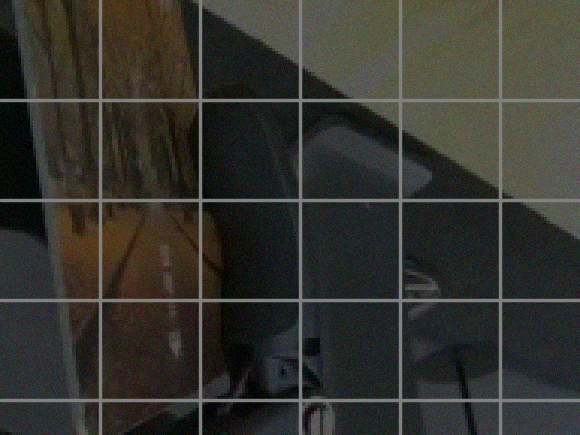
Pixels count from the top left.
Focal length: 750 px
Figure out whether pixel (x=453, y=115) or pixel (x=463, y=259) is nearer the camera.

pixel (x=453, y=115)

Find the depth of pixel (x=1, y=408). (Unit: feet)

approximately 8.0 ft

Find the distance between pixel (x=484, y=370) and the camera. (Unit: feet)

approximately 7.9 ft

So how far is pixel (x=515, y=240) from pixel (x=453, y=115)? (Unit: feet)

approximately 5.3 ft

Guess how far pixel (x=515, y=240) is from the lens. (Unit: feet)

approximately 5.9 ft

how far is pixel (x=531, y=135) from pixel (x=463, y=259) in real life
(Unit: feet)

approximately 5.3 ft

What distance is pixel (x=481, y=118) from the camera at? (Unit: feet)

approximately 0.9 ft

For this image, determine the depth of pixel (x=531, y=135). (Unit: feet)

approximately 0.9 ft

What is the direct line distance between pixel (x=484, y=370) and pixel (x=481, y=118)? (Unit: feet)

approximately 7.5 ft

